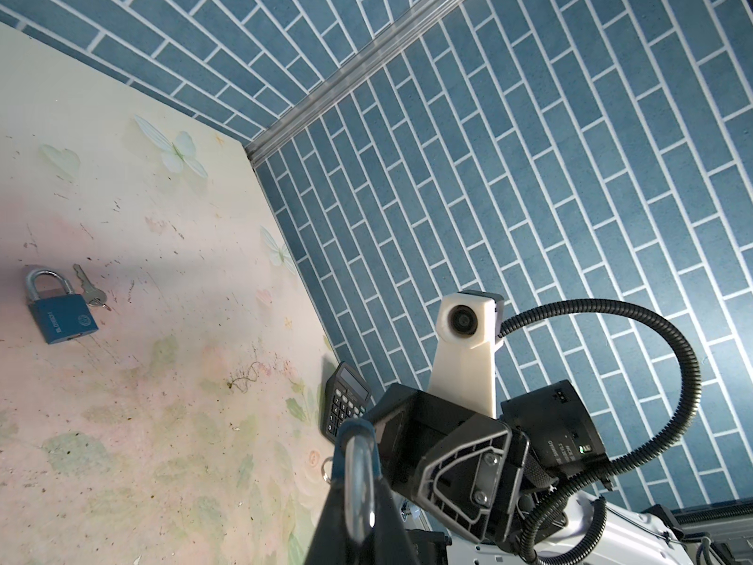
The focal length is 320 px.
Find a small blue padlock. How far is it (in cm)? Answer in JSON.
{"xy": [63, 316], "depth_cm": 27.5}
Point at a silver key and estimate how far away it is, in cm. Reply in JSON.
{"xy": [94, 297], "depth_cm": 31.4}
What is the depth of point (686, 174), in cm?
52.3
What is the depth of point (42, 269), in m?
0.285
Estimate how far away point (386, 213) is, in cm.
69.4
